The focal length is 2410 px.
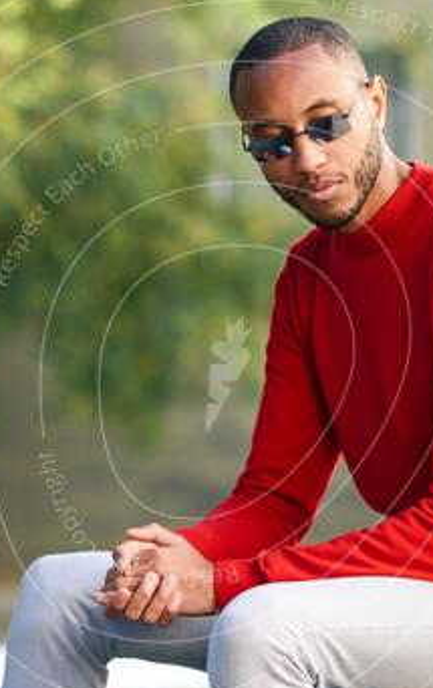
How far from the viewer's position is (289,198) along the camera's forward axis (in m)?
3.71

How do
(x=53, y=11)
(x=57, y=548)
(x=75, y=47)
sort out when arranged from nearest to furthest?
(x=53, y=11)
(x=75, y=47)
(x=57, y=548)

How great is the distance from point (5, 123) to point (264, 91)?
42.6 ft

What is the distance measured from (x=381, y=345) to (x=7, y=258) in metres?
15.1

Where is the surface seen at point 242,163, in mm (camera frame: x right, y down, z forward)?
(227, -1560, 20927)

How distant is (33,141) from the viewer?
1650 centimetres

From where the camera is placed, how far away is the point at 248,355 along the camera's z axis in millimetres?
21056

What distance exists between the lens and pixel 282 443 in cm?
396

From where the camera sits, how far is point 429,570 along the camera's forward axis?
11.1 feet

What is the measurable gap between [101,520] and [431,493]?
91.0ft

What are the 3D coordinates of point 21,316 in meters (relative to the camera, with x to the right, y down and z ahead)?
(-1.57, -0.22, 19.37)

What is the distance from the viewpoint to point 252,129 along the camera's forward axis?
3646 millimetres

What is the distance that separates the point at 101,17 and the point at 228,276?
3.29 metres

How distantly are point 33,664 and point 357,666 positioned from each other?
1.70 ft

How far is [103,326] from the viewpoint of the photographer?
1844 cm

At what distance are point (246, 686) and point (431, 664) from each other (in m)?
0.28

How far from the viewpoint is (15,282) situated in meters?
18.4

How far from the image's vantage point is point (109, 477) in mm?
31151

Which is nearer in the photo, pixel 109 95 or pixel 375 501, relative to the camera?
pixel 375 501

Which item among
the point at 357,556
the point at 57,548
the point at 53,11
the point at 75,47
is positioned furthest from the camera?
the point at 57,548

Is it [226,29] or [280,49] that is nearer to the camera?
[280,49]

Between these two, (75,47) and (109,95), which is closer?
(109,95)

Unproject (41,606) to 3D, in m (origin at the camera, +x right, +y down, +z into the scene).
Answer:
(-0.26, 0.40, 3.61)
